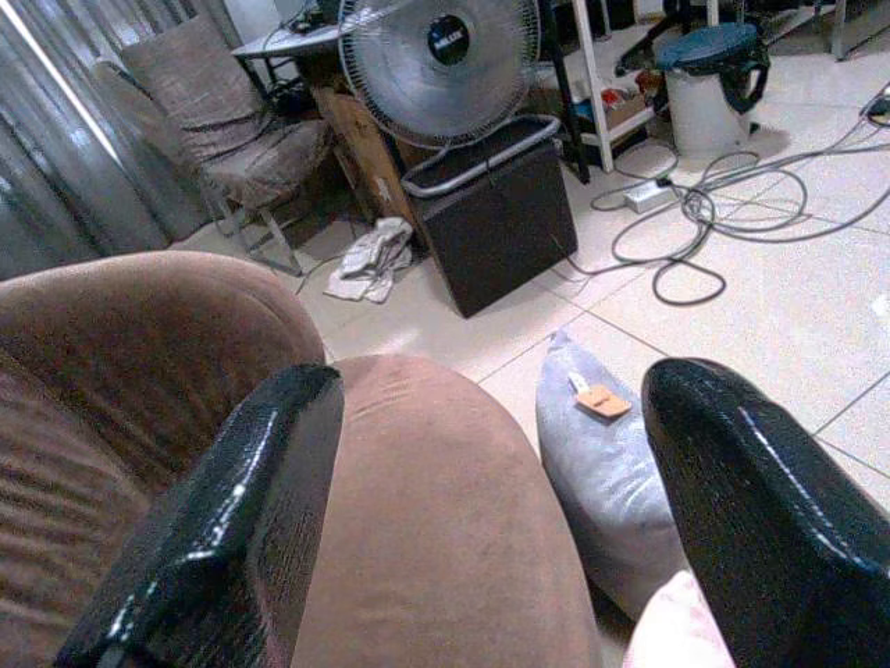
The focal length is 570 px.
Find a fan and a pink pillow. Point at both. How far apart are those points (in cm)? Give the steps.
Fan: at (440, 70), depth ≈ 124.6 cm
Pink pillow: at (675, 633), depth ≈ 42.7 cm
Gap across the image ≈ 82.7 cm
Depth gap = 124.6 - 42.7 = 81.9 cm
Straight-line distance = √(gap across the image² + depth gap²) = √(82.7² + 81.9²) = 116.4 cm
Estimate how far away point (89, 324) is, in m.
0.681
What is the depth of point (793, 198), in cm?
137.3
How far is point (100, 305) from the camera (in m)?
0.687
